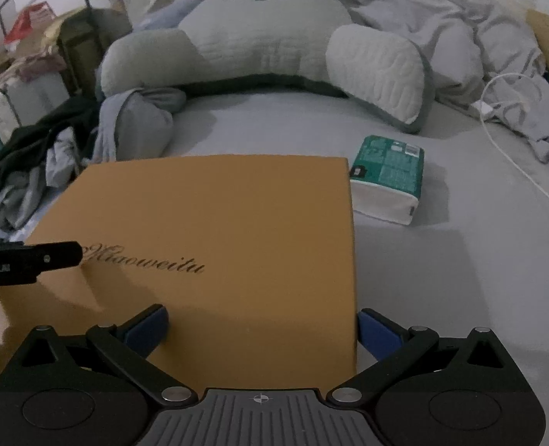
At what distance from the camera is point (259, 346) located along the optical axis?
0.397 ft

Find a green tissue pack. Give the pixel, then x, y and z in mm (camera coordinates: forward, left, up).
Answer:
(389, 178), at (350, -147, 58)

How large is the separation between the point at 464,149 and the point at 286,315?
55.0 cm

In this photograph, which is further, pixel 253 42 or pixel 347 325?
pixel 253 42

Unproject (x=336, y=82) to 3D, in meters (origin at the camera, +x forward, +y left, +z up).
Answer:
(0.584, -0.140, 0.314)

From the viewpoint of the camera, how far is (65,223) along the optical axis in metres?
0.194

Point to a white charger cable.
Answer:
(485, 109)

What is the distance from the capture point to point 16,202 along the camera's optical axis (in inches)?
17.72

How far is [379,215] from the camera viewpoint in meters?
0.369

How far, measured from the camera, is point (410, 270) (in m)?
0.316

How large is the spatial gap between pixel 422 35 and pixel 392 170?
56.5 centimetres

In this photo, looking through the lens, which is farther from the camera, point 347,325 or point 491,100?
point 491,100

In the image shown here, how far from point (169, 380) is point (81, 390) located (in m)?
0.022

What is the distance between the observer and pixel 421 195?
0.398m

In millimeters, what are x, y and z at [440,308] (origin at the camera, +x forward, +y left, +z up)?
(277, -186, -92)

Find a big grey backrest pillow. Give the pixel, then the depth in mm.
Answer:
(265, 46), 565 mm

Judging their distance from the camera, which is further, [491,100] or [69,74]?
[69,74]

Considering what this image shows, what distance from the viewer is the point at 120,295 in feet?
0.470

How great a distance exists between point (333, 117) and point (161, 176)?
45.2 cm

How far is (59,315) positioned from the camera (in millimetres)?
133
